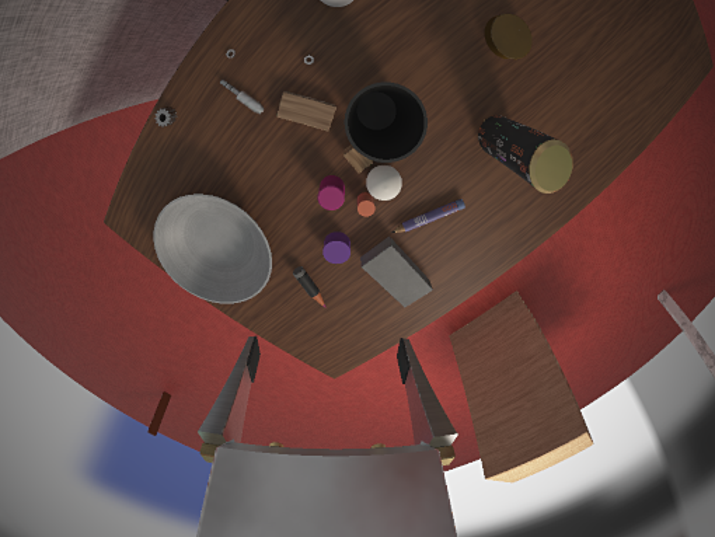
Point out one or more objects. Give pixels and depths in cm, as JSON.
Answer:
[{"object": "block", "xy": [356, 159], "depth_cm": 33.3}, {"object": "cap", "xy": [337, 247], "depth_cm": 40.1}, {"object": "can", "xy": [527, 153], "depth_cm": 23.3}, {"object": "ball", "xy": [384, 182], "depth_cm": 33.2}, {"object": "cup", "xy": [386, 122], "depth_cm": 32.5}, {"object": "cylinder", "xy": [331, 192], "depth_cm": 34.0}]

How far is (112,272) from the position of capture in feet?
4.969

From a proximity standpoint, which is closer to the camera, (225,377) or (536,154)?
(536,154)

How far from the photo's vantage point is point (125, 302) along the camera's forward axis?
5.471 feet

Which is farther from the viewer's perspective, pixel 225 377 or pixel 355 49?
pixel 225 377

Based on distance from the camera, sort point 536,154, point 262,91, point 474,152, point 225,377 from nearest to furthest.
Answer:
point 536,154, point 262,91, point 474,152, point 225,377

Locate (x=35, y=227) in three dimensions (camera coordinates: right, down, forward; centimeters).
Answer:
(-227.9, -26.3, 126.5)

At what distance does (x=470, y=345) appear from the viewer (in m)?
1.696

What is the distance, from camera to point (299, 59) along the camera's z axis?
279 millimetres

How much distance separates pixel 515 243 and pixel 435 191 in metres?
0.167

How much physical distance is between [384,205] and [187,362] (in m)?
2.298

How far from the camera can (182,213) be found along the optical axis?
370mm

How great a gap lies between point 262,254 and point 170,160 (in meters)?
0.188

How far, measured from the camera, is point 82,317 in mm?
1789

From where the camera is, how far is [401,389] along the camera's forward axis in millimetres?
2241

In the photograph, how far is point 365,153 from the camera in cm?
25.9

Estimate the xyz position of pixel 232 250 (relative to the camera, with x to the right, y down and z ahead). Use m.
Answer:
(-0.186, -0.026, 0.423)

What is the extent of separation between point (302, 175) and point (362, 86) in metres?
0.135
